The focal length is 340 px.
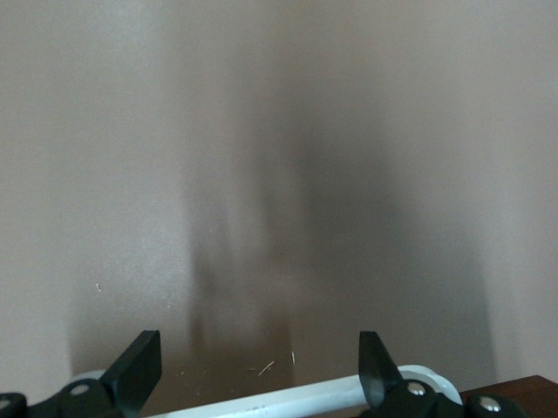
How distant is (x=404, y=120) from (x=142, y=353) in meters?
0.284

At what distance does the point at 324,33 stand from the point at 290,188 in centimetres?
14.5

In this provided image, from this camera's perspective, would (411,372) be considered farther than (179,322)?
No

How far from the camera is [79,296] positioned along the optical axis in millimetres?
264

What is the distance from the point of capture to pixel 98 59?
27.2 centimetres

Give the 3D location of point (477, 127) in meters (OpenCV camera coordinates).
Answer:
(0.188, -0.082, 0.322)

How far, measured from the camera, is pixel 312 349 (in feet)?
0.952

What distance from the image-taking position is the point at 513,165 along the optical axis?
326 millimetres

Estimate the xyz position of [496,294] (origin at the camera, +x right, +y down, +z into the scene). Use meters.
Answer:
(0.204, 0.078, 0.319)

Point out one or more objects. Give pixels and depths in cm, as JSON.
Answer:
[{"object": "handle bar", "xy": [288, 400], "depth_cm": 14.1}]

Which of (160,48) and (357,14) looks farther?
(357,14)

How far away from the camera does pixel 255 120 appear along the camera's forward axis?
0.290 meters

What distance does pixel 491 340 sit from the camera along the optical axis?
1.036 feet

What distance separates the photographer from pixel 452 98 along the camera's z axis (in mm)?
320

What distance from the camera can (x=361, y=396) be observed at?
5.73 inches

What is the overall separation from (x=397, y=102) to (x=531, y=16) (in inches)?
6.79

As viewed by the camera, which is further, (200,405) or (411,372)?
(200,405)

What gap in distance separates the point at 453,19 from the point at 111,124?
0.329 m
